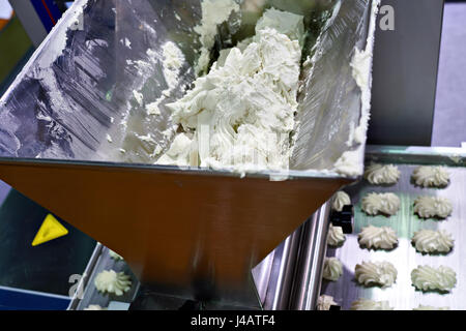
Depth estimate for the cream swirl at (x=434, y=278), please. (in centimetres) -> 79.4
